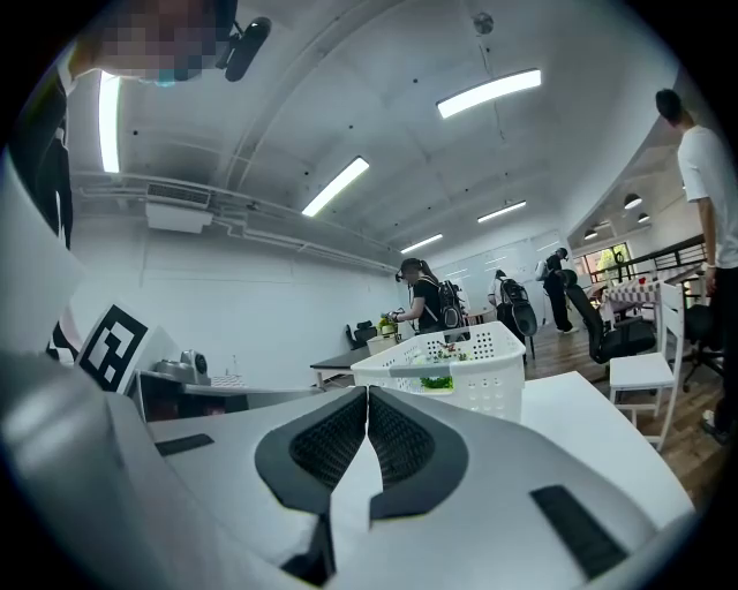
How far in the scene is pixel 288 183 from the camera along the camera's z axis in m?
2.56

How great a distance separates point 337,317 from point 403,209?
126.95 inches

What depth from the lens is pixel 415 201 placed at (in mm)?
3930

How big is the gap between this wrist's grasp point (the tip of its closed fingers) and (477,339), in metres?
0.45

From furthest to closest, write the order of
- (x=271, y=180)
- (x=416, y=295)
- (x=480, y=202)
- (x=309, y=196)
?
(x=480, y=202)
(x=309, y=196)
(x=271, y=180)
(x=416, y=295)

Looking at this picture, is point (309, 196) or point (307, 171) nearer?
point (307, 171)

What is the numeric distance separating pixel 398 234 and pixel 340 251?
7.243ft

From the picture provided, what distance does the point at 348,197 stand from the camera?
3.41 metres

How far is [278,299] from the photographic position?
9.916ft

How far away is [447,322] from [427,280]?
0.40m

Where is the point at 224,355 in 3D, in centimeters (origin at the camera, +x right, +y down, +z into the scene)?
(-220.8, 86.5, 211.2)

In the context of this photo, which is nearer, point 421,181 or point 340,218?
point 421,181

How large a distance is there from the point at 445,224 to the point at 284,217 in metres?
4.66

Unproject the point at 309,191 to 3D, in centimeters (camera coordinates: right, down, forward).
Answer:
(-114.6, -203.3, 290.6)

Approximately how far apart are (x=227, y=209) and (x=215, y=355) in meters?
2.20

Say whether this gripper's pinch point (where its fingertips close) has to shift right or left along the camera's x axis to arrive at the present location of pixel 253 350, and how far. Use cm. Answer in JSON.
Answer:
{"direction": "left", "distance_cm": 190.2}

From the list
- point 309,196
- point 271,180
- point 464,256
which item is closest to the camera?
point 271,180

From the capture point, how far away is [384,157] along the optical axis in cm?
251.7

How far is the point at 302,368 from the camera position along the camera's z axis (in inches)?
119.99

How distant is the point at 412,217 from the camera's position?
4.65 m

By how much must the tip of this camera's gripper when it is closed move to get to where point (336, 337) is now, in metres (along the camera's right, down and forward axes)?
(-0.753, 0.815, 3.714)

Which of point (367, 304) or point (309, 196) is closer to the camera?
point (309, 196)

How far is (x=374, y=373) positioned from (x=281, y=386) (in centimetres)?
320.1

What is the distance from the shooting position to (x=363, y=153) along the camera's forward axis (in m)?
2.37

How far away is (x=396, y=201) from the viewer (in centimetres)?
382.6

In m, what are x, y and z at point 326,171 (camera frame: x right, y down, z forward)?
(-0.735, -2.184, 2.539)

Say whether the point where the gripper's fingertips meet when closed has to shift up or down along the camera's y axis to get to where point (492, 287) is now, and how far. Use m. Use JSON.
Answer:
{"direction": "up", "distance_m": 0.228}
